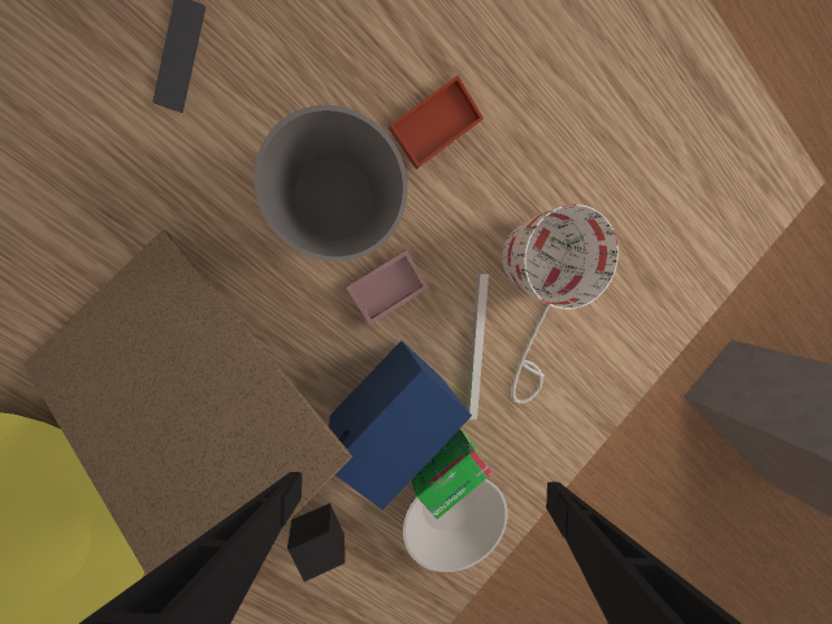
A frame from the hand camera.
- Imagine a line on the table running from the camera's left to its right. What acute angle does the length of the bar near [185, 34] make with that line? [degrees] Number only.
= 73
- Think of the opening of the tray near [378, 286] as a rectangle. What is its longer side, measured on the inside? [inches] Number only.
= 2.4
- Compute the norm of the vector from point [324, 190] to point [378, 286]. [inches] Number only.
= 4.1
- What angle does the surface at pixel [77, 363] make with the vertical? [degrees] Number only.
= 60
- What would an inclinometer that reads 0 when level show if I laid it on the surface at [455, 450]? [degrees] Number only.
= 90
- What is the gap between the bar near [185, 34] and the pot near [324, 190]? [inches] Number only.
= 4.0
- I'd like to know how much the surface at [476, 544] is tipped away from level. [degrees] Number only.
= 56
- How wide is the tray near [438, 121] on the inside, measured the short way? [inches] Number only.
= 1.5
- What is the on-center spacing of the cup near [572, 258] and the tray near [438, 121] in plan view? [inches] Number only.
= 6.6
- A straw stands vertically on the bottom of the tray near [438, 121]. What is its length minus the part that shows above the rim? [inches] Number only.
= 0.3
